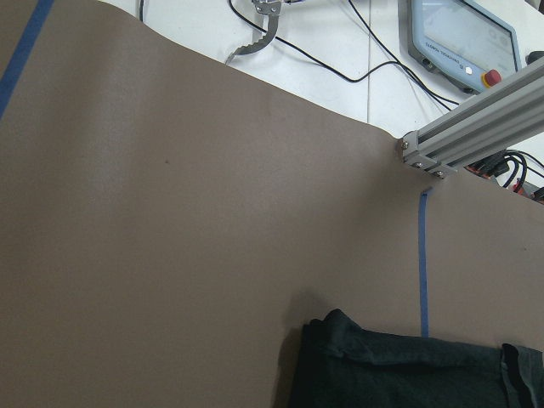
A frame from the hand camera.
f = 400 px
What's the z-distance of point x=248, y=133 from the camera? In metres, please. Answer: 0.364
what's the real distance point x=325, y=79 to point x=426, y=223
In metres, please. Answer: 0.271
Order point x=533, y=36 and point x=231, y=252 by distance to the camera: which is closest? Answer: point x=231, y=252
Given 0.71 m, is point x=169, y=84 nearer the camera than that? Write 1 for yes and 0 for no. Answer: 1
